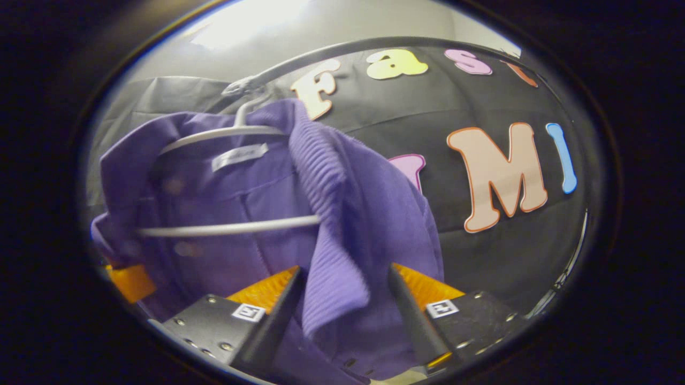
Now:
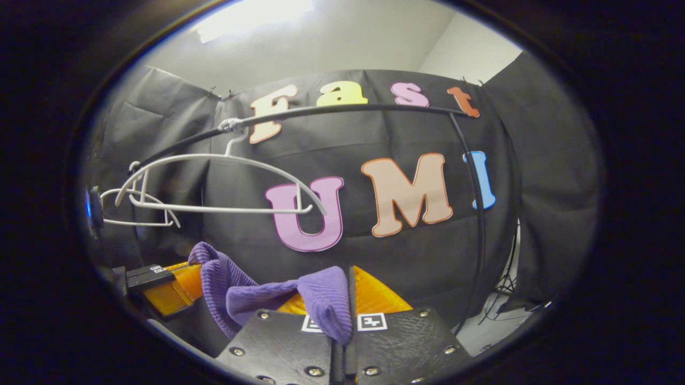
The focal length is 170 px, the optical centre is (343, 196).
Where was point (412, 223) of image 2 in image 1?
[510, 212]
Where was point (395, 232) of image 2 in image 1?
[491, 225]
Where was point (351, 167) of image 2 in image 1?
[431, 141]
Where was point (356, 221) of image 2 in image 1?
[443, 212]
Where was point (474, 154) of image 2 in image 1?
[550, 125]
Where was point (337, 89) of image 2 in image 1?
[386, 57]
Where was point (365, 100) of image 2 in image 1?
[424, 65]
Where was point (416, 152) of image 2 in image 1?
[501, 122]
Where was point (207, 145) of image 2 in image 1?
hidden
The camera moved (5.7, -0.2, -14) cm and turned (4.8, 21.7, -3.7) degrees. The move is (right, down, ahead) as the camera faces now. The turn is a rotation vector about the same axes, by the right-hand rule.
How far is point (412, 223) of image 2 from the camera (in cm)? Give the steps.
Match in image 1: (510, 212)
Lens distortion: too large to triangulate
Depth by eye ≈ 57.1 cm
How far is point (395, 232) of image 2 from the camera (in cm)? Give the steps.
Match in image 1: (491, 225)
Lens distortion: too large to triangulate
Depth by eye ≈ 56.8 cm
